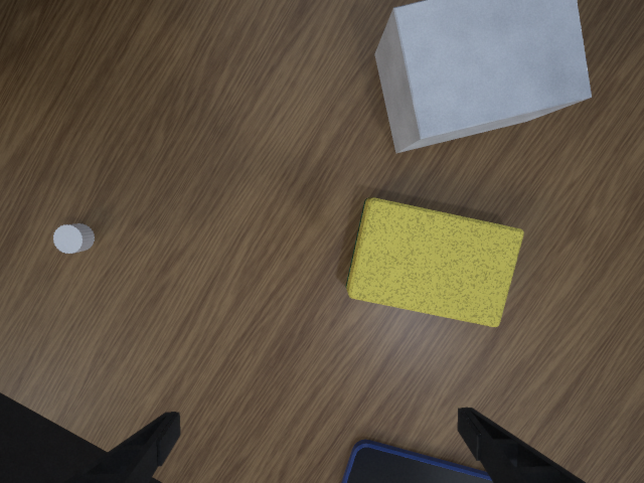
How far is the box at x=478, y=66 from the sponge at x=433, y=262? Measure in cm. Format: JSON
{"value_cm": 11.9}

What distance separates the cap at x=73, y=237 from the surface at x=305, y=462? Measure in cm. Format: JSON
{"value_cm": 23.8}

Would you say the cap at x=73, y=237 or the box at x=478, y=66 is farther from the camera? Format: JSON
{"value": "cap"}

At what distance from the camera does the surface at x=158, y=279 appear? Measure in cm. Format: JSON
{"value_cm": 27.5}

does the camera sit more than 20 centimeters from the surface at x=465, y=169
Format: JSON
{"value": true}

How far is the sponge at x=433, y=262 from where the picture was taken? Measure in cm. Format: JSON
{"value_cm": 25.1}

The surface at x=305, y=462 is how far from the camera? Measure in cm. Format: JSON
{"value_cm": 29.3}

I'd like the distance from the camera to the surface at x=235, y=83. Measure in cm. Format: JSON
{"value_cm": 26.1}

